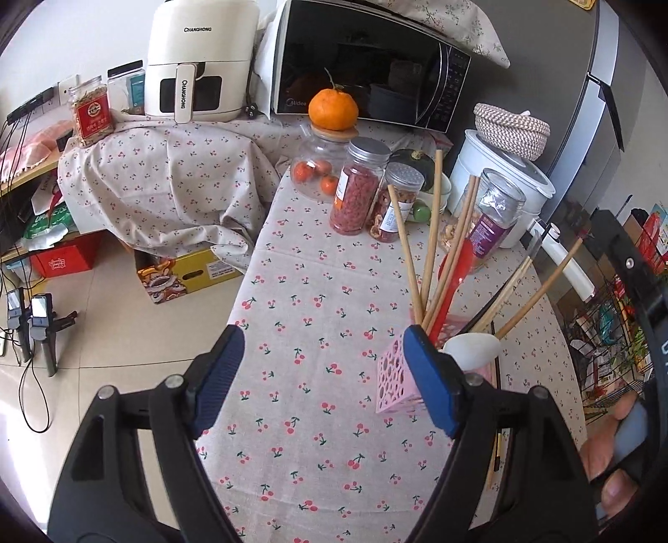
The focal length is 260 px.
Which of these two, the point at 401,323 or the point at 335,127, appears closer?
the point at 401,323

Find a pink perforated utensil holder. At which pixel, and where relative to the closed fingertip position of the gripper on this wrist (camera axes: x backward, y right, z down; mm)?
(395, 380), offset (-77, 65, 72)

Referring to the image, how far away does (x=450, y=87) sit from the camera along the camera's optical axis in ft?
1.473

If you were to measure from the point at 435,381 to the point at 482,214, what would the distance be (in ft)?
1.121

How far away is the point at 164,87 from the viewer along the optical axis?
336 millimetres

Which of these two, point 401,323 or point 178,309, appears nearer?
point 401,323

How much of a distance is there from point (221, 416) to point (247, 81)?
23.26 inches

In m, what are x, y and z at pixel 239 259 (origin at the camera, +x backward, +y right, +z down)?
(-0.601, -0.201, -0.007)

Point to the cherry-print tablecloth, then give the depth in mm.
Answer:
(317,376), 251 mm

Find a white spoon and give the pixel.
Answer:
(472, 351)

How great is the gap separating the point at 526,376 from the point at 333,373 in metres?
0.302

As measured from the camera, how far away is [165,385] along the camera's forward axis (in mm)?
65

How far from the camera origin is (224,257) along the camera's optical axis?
58.7 cm

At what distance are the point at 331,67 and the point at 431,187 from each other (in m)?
0.296

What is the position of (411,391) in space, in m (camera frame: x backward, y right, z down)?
(-0.166, 0.067, 0.096)

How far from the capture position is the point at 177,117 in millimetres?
349

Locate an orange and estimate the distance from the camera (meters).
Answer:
(333, 110), 0.345 meters

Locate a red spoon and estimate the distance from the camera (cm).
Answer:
[453,284], 17.2 cm

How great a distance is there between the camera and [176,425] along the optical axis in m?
0.051

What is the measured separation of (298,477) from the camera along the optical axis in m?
0.174

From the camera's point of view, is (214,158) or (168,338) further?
(168,338)

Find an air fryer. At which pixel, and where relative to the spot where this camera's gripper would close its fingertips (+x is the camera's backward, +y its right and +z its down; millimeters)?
(201,63), offset (-196, -225, -403)

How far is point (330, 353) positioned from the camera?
27.2 cm
